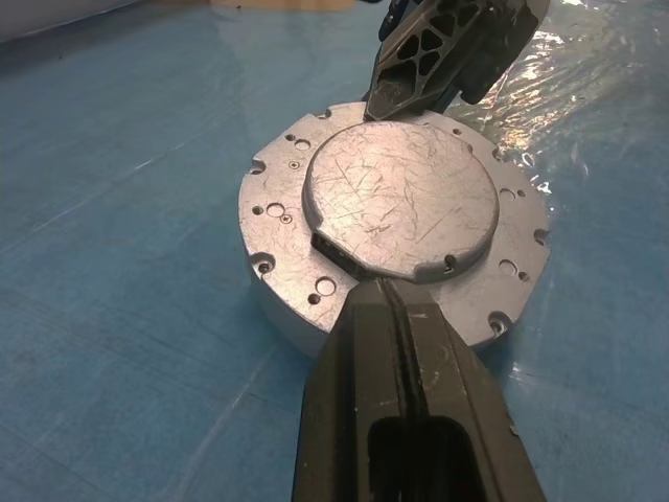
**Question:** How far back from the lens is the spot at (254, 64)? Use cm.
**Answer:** 36.7 centimetres.

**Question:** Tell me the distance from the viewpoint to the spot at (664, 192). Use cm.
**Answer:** 18.5 centimetres.

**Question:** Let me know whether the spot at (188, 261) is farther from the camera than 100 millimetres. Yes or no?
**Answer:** Yes.

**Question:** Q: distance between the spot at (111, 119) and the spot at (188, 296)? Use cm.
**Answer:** 21.7 centimetres.

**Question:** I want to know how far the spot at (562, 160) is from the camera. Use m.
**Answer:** 0.212 metres.

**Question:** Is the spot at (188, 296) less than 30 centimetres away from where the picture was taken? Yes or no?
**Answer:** Yes.

